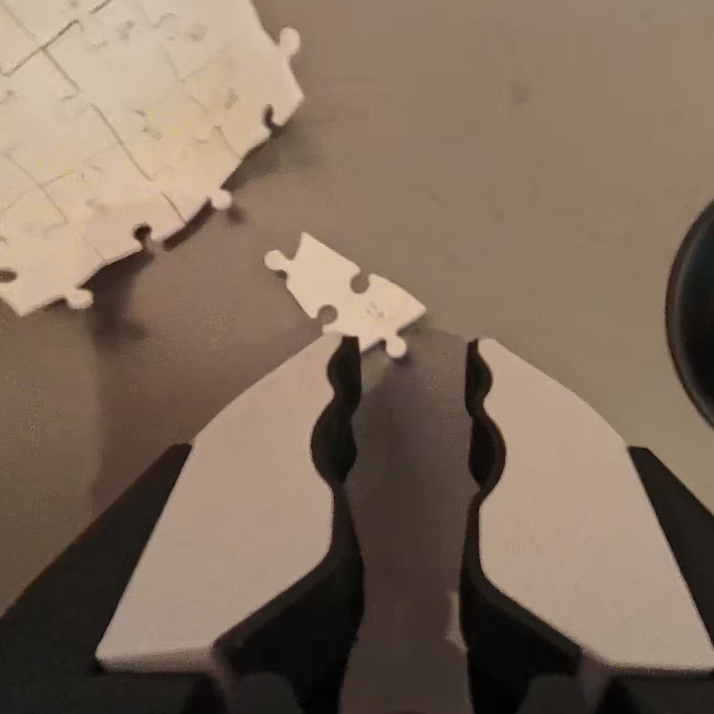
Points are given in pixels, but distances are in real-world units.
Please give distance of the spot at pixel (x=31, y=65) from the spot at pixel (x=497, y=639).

about 6.5 in

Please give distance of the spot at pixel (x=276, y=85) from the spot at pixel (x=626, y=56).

about 4.0 in

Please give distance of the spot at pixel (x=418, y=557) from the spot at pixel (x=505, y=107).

about 5.2 in

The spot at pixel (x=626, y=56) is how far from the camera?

about 6.3 in

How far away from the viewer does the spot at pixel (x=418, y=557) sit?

about 6.0 in

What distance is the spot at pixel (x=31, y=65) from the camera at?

about 5.9 in

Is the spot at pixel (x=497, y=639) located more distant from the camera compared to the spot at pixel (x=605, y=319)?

no

